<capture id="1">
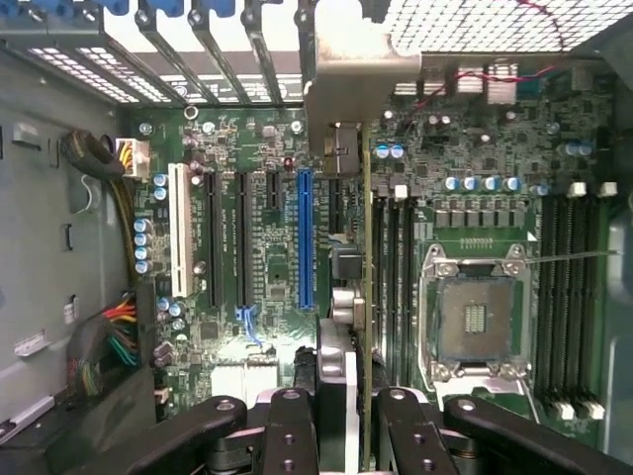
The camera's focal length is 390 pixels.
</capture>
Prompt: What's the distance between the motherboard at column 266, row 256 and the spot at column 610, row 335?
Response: 241 millimetres

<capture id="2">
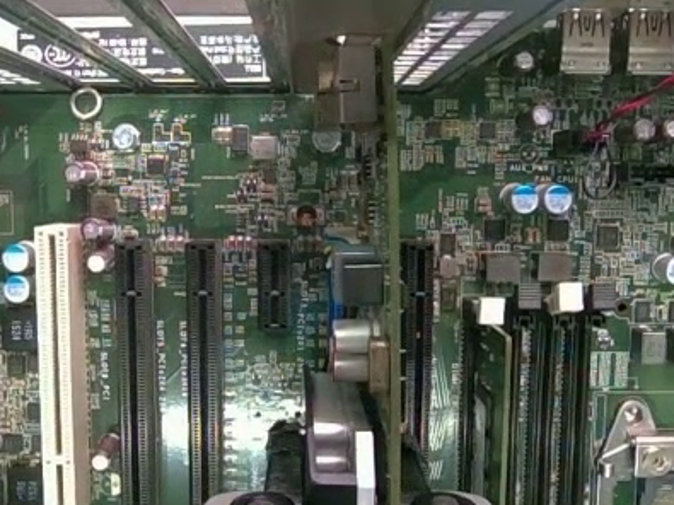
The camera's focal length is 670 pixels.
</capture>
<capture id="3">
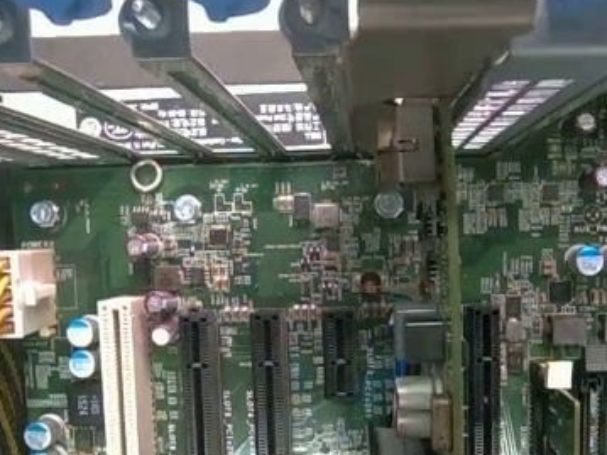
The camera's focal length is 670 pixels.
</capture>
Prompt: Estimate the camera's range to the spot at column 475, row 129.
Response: 147 millimetres

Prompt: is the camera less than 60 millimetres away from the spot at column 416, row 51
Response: nope

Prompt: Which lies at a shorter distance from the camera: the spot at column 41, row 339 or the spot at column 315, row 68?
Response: the spot at column 315, row 68

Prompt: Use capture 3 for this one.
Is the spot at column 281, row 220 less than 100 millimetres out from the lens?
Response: nope

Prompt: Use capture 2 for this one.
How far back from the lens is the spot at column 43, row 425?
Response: 186 millimetres

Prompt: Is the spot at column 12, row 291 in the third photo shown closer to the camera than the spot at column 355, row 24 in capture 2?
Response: nope

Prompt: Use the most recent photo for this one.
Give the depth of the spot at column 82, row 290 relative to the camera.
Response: 200 millimetres

